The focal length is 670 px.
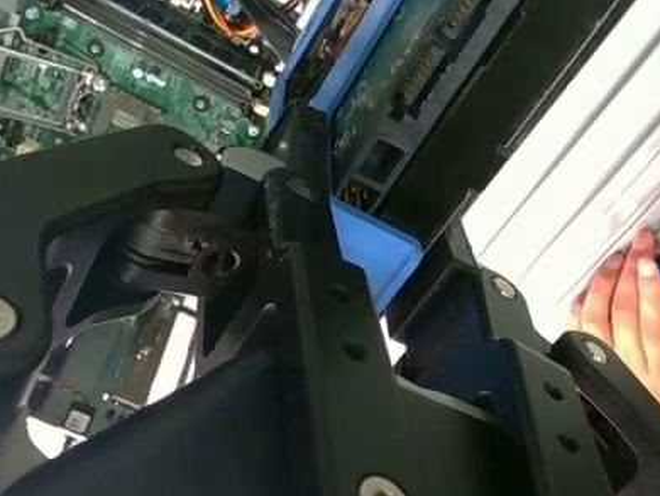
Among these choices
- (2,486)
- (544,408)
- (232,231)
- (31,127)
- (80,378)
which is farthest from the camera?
(31,127)

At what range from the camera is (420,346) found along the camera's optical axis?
0.138 metres

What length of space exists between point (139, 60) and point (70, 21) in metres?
0.049

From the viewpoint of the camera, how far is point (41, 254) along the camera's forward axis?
0.079 m

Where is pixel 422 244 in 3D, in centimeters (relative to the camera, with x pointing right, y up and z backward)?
(1.9, 0.1, -13.6)

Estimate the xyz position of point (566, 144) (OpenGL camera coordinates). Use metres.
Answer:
(0.166, 0.073, -0.469)

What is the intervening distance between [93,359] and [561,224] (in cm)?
34.8

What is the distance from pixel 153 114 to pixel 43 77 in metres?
0.075

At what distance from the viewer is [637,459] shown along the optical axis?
107 millimetres

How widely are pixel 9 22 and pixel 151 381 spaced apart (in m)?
0.257

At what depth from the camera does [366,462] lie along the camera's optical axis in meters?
0.070

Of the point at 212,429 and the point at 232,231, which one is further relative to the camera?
the point at 232,231

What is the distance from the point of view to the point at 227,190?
0.396 feet

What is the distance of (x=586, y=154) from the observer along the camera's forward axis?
0.473 metres

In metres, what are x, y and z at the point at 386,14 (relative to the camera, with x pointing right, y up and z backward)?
(0.012, 0.049, -0.140)

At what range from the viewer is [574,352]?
4.75 inches

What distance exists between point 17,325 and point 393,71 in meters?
0.086

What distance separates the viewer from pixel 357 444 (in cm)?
7.2

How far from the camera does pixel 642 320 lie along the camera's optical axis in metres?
0.499

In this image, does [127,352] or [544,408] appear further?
[127,352]

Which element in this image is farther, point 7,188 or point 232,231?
point 232,231

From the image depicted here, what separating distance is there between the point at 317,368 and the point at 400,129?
6.2cm

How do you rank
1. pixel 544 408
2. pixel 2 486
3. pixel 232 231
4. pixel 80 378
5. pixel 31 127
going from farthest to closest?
pixel 31 127
pixel 80 378
pixel 232 231
pixel 544 408
pixel 2 486
